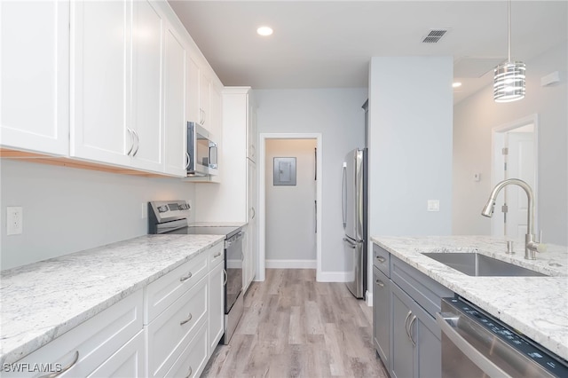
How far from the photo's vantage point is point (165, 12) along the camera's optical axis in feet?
6.15

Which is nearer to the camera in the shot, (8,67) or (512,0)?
(8,67)

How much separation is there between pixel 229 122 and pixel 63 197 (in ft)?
6.99

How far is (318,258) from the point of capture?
13.5 ft

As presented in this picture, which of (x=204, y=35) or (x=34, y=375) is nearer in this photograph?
(x=34, y=375)

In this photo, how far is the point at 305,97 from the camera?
415 cm

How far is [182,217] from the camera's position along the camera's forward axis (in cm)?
287

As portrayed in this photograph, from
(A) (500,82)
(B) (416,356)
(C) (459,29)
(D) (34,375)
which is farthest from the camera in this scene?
(C) (459,29)

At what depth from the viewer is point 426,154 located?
317cm

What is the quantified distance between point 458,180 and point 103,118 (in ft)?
17.1

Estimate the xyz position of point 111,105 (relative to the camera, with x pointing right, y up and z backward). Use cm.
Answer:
(-83, 40, -137)

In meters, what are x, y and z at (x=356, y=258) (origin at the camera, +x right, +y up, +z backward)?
(0.86, -0.83, -3.41)

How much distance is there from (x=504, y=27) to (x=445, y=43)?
1.52 ft

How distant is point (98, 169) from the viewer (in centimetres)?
168

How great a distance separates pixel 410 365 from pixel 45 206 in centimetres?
196

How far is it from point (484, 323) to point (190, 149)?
2090 millimetres

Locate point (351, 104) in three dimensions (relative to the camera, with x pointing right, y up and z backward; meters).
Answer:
(0.98, 1.22, -4.12)

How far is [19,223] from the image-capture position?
124 centimetres

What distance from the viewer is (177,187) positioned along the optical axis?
2904 mm

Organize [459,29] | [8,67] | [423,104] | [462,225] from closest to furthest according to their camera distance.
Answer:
[8,67] < [459,29] < [423,104] < [462,225]

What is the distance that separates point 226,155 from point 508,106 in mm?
3643

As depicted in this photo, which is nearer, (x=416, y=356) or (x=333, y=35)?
(x=416, y=356)

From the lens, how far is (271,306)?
317cm
